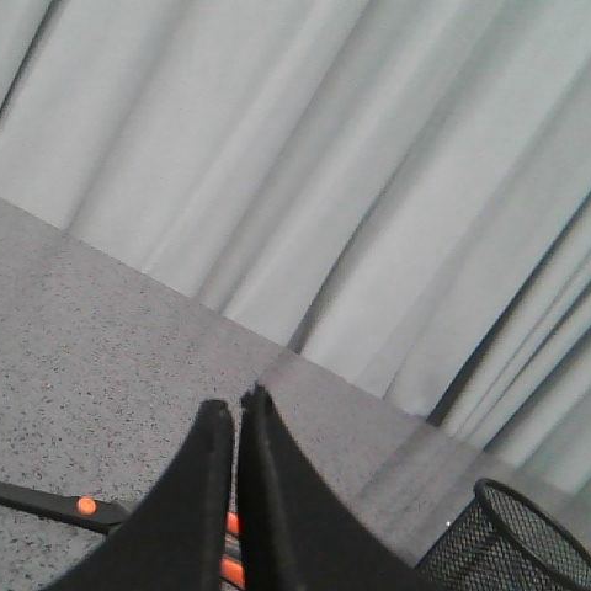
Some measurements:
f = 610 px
The straight-line distance between the gripper tips and the scissors located at (84,511) is 223 millimetres.
